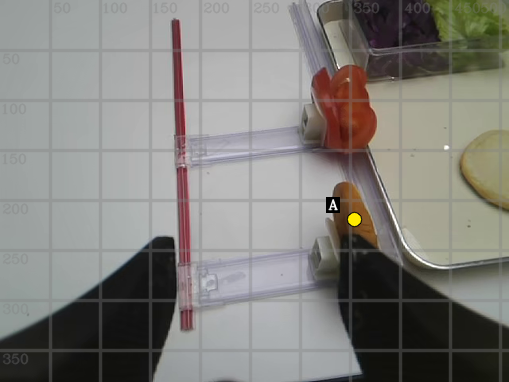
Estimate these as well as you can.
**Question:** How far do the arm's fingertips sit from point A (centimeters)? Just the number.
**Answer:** 15.3

